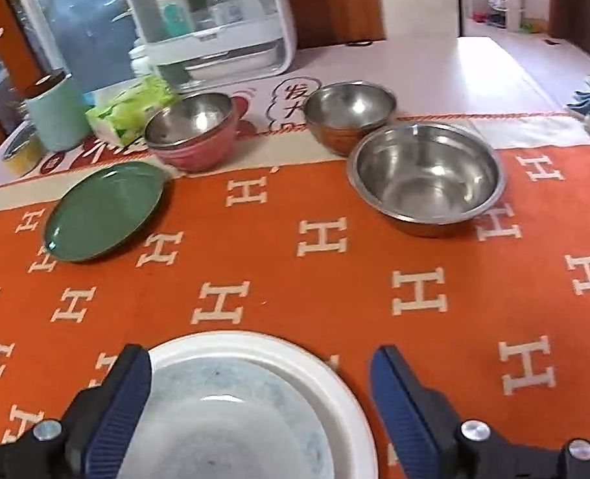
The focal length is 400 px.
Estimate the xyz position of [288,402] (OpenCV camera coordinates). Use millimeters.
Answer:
(-3, 110, 252)

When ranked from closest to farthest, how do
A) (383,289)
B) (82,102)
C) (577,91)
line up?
(383,289), (82,102), (577,91)

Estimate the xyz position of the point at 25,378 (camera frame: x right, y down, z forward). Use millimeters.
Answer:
(-267, 141, 312)

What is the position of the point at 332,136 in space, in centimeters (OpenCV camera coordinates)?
(4.2, -11.1, 41.6)

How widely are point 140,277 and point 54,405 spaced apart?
157mm

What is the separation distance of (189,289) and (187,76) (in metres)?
0.45

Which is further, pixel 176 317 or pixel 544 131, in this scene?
pixel 544 131

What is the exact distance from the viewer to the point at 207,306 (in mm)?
344

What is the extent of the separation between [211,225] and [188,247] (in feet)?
0.12

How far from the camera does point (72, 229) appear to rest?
0.45 metres

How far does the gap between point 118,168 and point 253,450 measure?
1.358 ft

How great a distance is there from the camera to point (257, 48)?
0.60 metres

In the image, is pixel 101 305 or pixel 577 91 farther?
pixel 577 91

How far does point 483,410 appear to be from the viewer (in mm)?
240

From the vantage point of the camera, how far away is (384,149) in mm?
397

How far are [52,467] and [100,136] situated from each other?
0.65 m

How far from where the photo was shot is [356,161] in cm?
37.1

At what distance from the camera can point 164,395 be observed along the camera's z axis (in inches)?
10.92

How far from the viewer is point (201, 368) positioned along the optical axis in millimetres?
280

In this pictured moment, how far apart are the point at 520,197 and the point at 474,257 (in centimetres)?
10.4

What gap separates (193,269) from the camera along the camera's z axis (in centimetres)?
37.8

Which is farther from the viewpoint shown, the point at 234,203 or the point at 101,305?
the point at 234,203

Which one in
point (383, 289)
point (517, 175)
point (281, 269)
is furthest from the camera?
point (517, 175)
